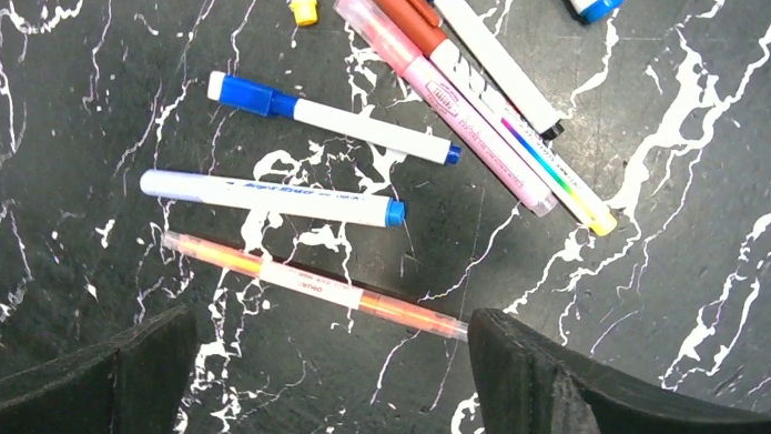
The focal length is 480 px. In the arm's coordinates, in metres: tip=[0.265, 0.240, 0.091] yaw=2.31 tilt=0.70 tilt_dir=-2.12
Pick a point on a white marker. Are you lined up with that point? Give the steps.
White marker: at (320, 203)
Where the gripper would land if it went straight down: (373, 265)
Error right in the picture ≈ -0.023 m
Error up in the picture ≈ 0.029 m
Picture right, in the arm's axes = (cos(yaw), sin(yaw)) = (cos(2.31), sin(2.31)) = (-0.674, 0.739)
Picture up, in the arm's axes = (-sin(yaw), cos(yaw)) = (-0.739, -0.674)
Move = error right * picture right + error up * picture up = -0.023 * (-0.674, 0.739) + 0.029 * (-0.739, -0.674) = (-0.006, -0.037) m
Goal = tip + move = (0.265, 0.240) + (-0.006, -0.037) = (0.259, 0.203) m
Length of the move = sqrt((-0.006)^2 + (-0.037)^2) = 0.037 m
Lined up (within 0.02 m)? 0.037 >= 0.02, so no
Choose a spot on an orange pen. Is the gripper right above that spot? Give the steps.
Orange pen: at (342, 294)
Where the gripper would land if it went straight down: (373, 265)
Error right in the picture ≈ -0.013 m
Error up in the picture ≈ -0.013 m
Picture right, in the arm's axes = (cos(yaw), sin(yaw)) = (cos(2.31), sin(2.31)) = (-0.674, 0.739)
Picture up, in the arm's axes = (-sin(yaw), cos(yaw)) = (-0.739, -0.674)
Move = error right * picture right + error up * picture up = -0.013 * (-0.674, 0.739) + (-0.013) * (-0.739, -0.674) = (0.018, -0.001) m
Goal = tip + move = (0.265, 0.240) + (0.018, -0.001) = (0.283, 0.239) m
Length of the move = sqrt(0.018^2 + (-0.001)^2) = 0.018 m
Lined up (within 0.02 m)? 0.018 < 0.02, so yes
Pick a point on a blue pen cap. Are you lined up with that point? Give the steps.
Blue pen cap: at (597, 11)
Where the gripper would land if it went straight down: (373, 265)
Error right in the picture ≈ 0.083 m
Error up in the picture ≈ 0.100 m
Picture right, in the arm's axes = (cos(yaw), sin(yaw)) = (cos(2.31), sin(2.31)) = (-0.674, 0.739)
Picture up, in the arm's axes = (-sin(yaw), cos(yaw)) = (-0.739, -0.674)
Move = error right * picture right + error up * picture up = 0.083 * (-0.674, 0.739) + 0.100 * (-0.739, -0.674) = (-0.130, -0.006) m
Goal = tip + move = (0.265, 0.240) + (-0.130, -0.006) = (0.135, 0.234) m
Length of the move = sqrt((-0.130)^2 + (-0.006)^2) = 0.130 m
Lined up (within 0.02 m)? 0.130 >= 0.02, so no
